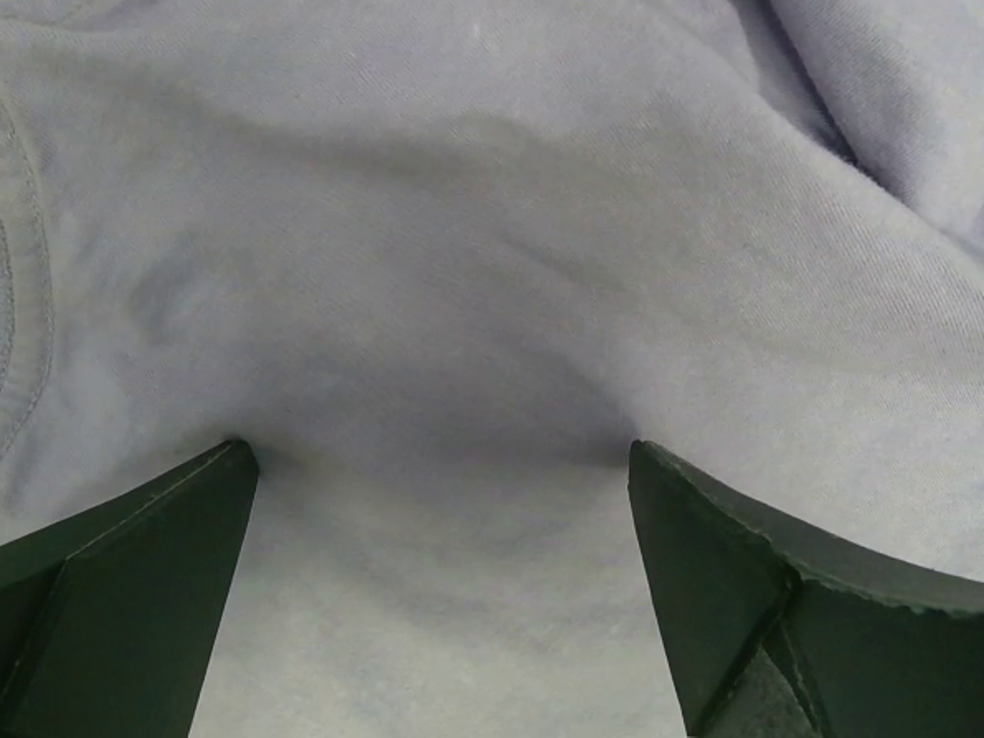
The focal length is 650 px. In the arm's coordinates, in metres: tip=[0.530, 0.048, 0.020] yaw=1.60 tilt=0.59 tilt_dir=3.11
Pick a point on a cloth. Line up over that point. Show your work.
Cloth: at (448, 222)
Spot straight below the gripper: (438, 443)
Gap right in the image ≈ 0.002 m
Gap up in the image ≈ 0.052 m
Image right, in the arm's axes = (cos(yaw), sin(yaw)) = (cos(1.60), sin(1.60)) = (-0.029, 1.000)
Image up, in the arm's axes = (-sin(yaw), cos(yaw)) = (-1.000, -0.029)
Move = gap right · image right + gap up · image up = 0.002 · (-0.029, 1.000) + 0.052 · (-1.000, -0.029) = (-0.052, 0.000) m
Target = tip + move = (0.530, 0.048) + (-0.052, 0.000) = (0.478, 0.048) m
Distance to move = √((-0.052)² + 0.000²) = 0.052 m
Already lined up (within 0.02 m)? 0.052 ≥ 0.02, so no
